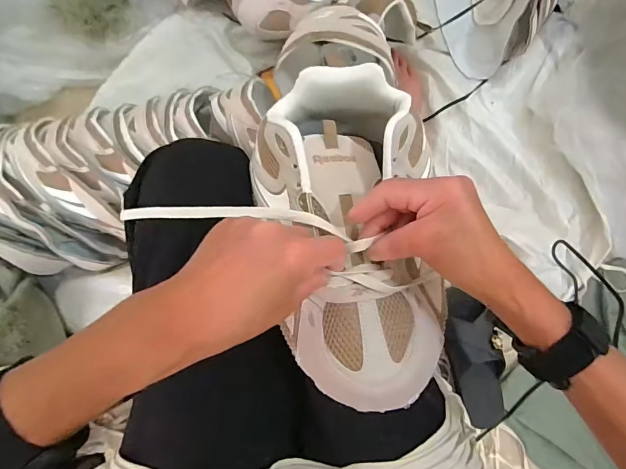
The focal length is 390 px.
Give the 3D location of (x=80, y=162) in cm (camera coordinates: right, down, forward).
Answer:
(-29.6, -9.2, 54.1)

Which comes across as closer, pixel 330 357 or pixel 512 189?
pixel 330 357

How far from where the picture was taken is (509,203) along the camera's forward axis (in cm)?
62.5

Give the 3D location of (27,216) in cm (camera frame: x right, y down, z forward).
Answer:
(-36.6, -2.3, 55.1)

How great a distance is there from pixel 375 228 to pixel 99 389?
0.612 ft

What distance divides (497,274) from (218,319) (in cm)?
16.8

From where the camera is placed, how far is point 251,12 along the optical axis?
0.619 meters

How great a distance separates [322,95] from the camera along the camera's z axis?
12.80 inches

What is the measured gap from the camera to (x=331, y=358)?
289 mm

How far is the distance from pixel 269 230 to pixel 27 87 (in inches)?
29.68

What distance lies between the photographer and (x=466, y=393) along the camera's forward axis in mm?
600

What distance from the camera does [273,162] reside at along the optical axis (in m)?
0.297

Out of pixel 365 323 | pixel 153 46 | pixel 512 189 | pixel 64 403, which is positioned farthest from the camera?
pixel 153 46

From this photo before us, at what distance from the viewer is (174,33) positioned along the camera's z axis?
698 mm

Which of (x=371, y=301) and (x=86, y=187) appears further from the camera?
(x=86, y=187)

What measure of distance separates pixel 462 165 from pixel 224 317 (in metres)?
0.545

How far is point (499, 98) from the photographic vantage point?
2.188ft

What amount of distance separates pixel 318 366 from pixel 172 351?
4.97 inches

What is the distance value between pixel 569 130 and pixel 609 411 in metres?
0.525

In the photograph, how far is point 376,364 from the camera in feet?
0.920

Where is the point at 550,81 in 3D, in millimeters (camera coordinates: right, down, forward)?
(416, -268, 647)

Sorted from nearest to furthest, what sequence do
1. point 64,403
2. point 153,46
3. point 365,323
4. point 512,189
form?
point 64,403 → point 365,323 → point 512,189 → point 153,46

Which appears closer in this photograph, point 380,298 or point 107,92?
point 380,298
